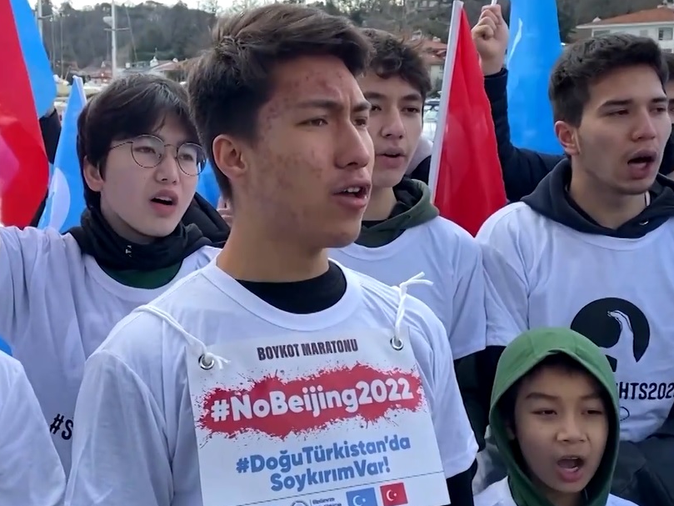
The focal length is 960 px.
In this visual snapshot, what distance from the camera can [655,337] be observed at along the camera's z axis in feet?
9.64

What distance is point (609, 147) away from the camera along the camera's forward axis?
3.04 metres

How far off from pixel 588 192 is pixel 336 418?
1.75m

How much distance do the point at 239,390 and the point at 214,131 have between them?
485mm

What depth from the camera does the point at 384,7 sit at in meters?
27.2

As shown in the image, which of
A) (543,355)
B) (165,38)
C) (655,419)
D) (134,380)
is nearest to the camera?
(134,380)

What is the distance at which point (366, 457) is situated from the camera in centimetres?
169

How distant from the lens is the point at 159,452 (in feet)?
5.16

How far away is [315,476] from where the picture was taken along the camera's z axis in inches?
64.3

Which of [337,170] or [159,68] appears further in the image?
[159,68]

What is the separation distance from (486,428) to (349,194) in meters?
1.55

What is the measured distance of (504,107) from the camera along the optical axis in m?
4.37

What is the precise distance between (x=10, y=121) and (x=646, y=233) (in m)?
2.13

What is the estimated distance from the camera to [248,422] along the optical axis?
5.30ft

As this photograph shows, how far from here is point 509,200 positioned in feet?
14.6

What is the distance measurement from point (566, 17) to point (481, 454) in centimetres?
3269

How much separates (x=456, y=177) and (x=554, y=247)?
971mm

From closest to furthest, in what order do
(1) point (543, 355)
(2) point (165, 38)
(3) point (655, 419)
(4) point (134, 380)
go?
(4) point (134, 380)
(1) point (543, 355)
(3) point (655, 419)
(2) point (165, 38)

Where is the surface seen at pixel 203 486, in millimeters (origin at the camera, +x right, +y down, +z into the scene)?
(-218, 381, 1558)

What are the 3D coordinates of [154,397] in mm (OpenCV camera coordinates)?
(-303, 240, 1579)

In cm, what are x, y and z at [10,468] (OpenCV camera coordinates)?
(-61, 40, 175)

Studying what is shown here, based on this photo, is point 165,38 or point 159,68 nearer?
point 159,68

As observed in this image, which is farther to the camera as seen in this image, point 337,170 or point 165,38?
point 165,38
